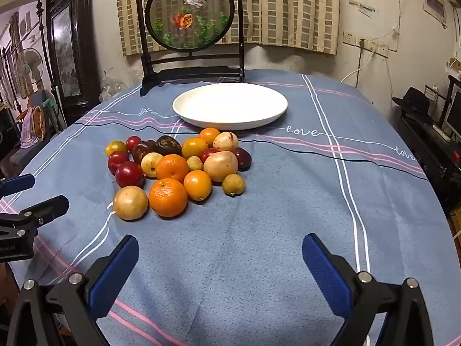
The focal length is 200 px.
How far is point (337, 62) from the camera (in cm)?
90.9
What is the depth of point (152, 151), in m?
0.297
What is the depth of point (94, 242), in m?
0.199
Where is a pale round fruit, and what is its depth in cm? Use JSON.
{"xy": [131, 200], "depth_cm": 21.8}
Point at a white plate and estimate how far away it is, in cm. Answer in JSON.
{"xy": [226, 106], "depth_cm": 45.4}
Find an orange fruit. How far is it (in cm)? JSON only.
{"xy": [167, 196], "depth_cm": 21.2}
